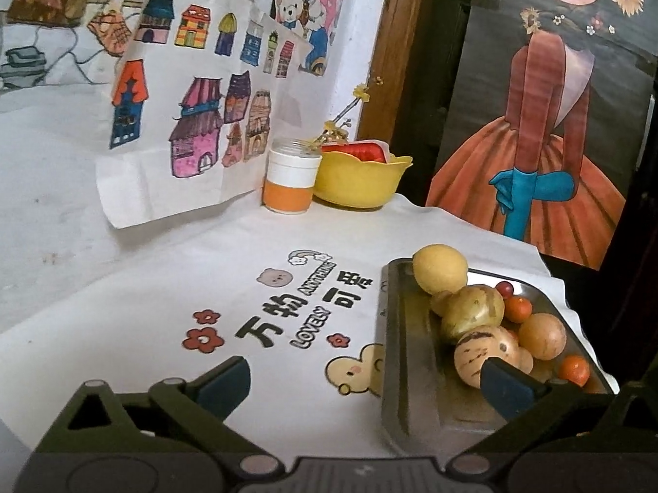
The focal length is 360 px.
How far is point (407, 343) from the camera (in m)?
0.303
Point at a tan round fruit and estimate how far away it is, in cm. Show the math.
Pixel: (439, 265)
Endpoints: (413, 271), (467, 266)
Size in the image = sqrt((467 - 413)^2 + (271 - 266)^2) = 54 px
True size: about 6.0 cm
Depth = focal length * true size / size in the image = 360 * 6.0 / 54 = 40.0 cm
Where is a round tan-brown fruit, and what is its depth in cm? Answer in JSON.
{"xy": [541, 333], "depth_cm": 30.2}
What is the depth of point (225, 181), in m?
0.425
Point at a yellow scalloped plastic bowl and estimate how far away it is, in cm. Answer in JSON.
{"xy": [347, 181], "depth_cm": 59.0}
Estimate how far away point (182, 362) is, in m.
0.220
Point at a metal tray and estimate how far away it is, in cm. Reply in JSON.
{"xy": [433, 414], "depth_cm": 23.0}
